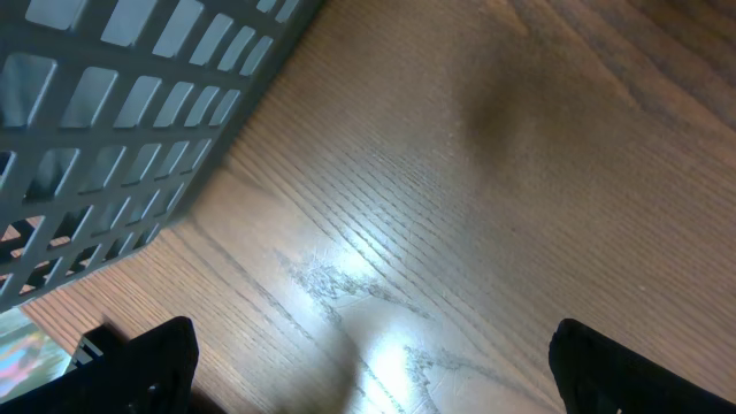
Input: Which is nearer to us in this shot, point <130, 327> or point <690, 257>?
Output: point <690, 257>
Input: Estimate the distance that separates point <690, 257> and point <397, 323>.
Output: ~18.6 centimeters
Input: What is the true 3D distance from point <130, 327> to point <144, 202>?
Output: ~18.4 centimeters
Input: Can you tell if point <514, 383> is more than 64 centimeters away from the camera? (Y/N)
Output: N
